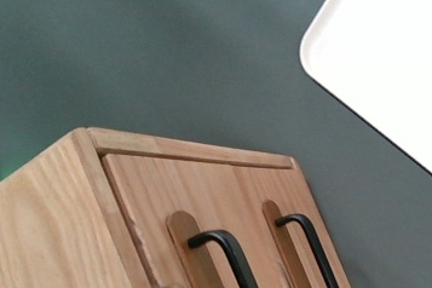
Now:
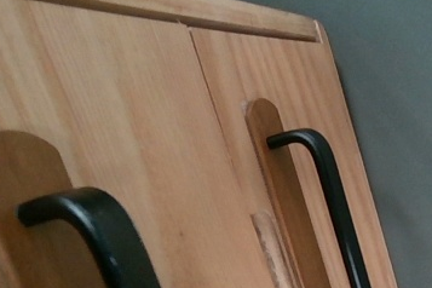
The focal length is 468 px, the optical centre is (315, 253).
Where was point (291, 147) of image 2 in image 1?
[288, 225]
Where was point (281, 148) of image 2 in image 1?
[282, 226]
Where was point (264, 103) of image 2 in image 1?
[270, 202]
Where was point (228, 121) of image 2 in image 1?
[254, 212]
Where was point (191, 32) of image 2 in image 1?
[233, 168]
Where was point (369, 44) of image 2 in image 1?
[325, 167]
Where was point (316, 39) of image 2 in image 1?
[292, 167]
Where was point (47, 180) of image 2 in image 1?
[193, 231]
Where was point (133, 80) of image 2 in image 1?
[214, 191]
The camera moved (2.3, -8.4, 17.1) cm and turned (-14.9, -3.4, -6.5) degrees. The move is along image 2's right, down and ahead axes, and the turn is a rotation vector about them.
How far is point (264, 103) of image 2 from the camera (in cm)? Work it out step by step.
Match in image 1: (270, 202)
Lens distortion: small
Corrected for the turn = (270, 202) rotated by (14.9, 3.4, 6.5) degrees = (310, 69)
Shift in x = 310 - 264 = 46 px
Pixels from centre = 310 - 315 = -5 px
Depth = (focal length * move right - pixels from centre * move ahead) / shift = (468 * 2.3 - (-5) * 17.1) / 46 = (1076.4 - (-85.5)) / 46 = 1161.9 / 46 = 25.3 cm
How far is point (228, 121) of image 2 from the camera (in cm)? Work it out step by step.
Match in image 1: (254, 212)
Lens distortion: small
Corrected for the turn = (254, 212) rotated by (14.9, 3.4, 6.5) degrees = (292, 79)
Shift in x = 292 - 228 = 64 px
Pixels from centre = 292 - 315 = -23 px
Depth = (focal length * move right - pixels from centre * move ahead) / shift = (468 * 2.3 - (-23) * 17.1) / 64 = (1076.4 - (-393.3)) / 64 = 1469.7 / 64 = 23.0 cm
